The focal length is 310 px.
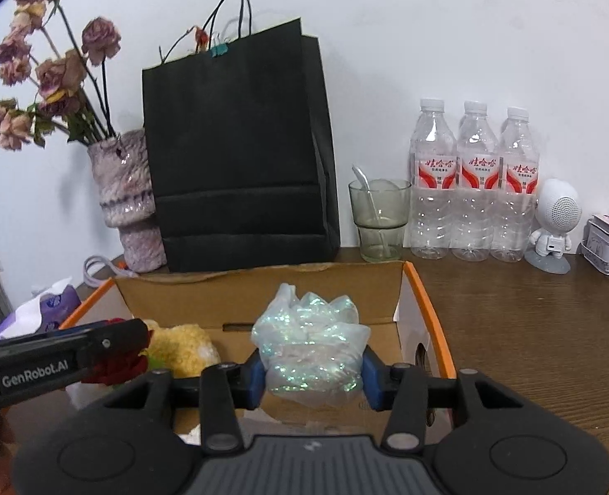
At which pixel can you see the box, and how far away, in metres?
(420, 299), 0.215 metres

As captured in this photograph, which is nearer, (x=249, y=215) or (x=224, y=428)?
(x=224, y=428)

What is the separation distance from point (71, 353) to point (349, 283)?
23.2 cm

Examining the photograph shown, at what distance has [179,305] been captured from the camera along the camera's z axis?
31.7cm

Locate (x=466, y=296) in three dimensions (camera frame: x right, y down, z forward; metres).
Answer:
(0.192, 0.055, 0.326)

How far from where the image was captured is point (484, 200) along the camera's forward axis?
0.363 meters

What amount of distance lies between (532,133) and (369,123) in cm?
25.4

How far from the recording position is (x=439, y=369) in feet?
0.522

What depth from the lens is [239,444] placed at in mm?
52

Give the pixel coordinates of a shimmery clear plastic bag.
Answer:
(308, 335)

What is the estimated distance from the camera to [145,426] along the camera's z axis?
53 millimetres

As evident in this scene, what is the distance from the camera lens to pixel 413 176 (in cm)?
39.1

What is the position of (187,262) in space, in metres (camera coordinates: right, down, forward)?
(-0.178, 0.020, 0.443)

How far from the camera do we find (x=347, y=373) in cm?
11.6

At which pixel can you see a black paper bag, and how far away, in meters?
[238, 154], 0.366 meters

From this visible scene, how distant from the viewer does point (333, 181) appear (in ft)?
1.441

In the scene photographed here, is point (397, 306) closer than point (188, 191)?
Yes

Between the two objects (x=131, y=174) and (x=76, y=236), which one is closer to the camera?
(x=131, y=174)

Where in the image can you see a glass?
(378,220)

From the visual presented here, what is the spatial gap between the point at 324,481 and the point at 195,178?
15.98 inches

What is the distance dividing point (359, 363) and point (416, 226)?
1.089 ft
